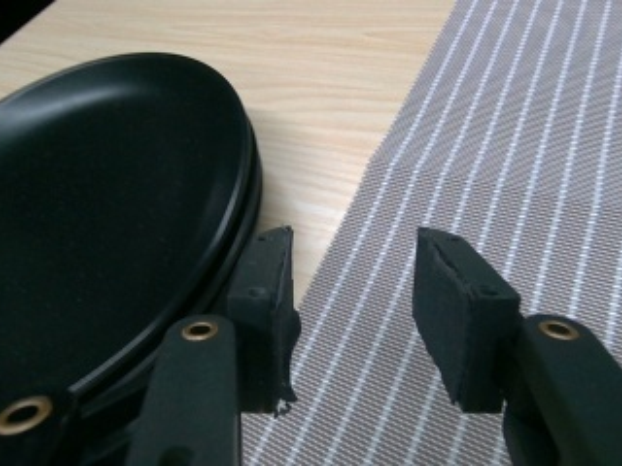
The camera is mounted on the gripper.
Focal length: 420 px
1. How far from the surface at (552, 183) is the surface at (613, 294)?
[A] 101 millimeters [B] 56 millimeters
[B]
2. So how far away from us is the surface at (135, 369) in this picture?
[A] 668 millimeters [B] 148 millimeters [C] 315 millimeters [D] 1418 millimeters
[B]
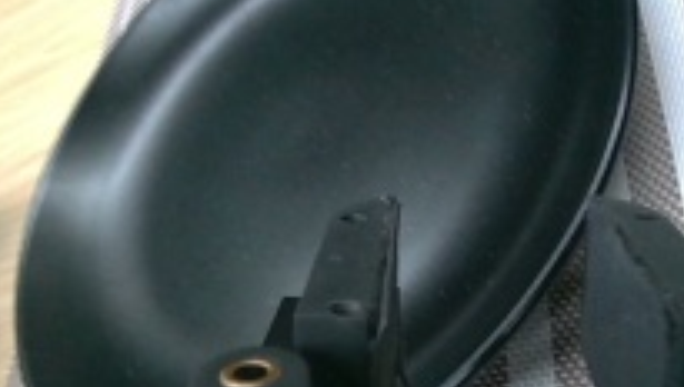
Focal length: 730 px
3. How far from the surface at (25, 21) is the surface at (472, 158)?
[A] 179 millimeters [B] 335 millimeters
[B]
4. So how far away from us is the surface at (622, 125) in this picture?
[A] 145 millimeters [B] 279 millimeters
[A]
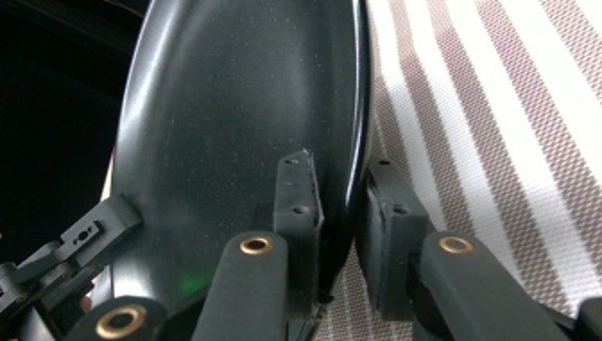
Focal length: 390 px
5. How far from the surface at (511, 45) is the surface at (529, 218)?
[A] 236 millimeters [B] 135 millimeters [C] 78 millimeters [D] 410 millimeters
[C]
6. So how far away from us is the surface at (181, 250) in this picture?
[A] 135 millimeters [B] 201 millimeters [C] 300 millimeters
[B]
